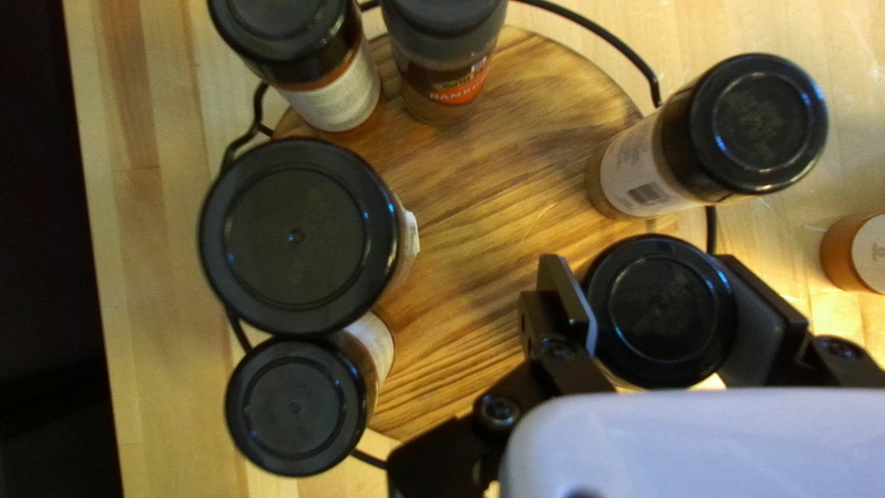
(1) Do you know how wide the black-capped jar at pixel x=726, y=145 is?
Solution: 4.0 cm.
(2) What would a ruler say the black-capped jar at pixel x=726, y=145 is, lengthwise?
Solution: 8.0 cm.
(3) the black-lidded round jar at pixel x=309, y=228, width
Solution: 5.4 cm.
